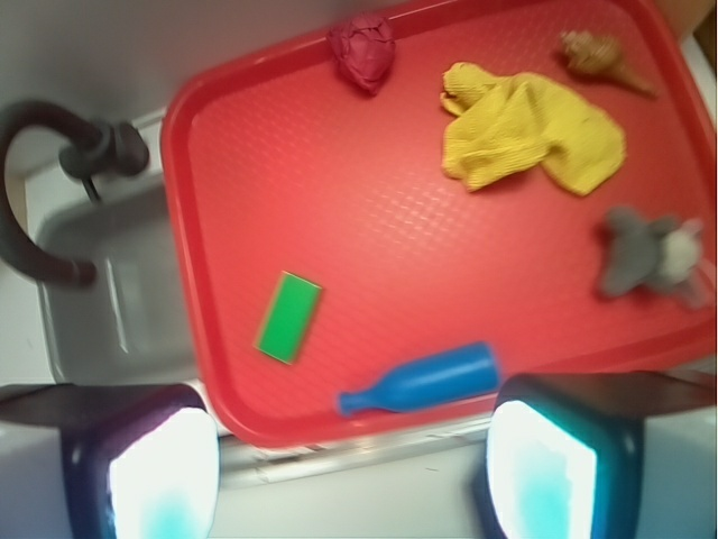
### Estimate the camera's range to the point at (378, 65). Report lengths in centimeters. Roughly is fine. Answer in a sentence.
The range from the camera to the point at (378, 65) is 27 cm.

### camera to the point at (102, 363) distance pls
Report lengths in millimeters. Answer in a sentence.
Seen from the camera, the point at (102, 363) lies at a depth of 329 mm.

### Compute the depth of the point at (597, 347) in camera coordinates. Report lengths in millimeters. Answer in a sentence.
From the viewpoint of this photo, the point at (597, 347) is 251 mm away.

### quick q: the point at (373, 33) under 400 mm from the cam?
yes

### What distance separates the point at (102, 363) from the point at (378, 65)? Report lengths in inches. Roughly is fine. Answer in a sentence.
The distance separating the point at (102, 363) and the point at (378, 65) is roughly 14 in.

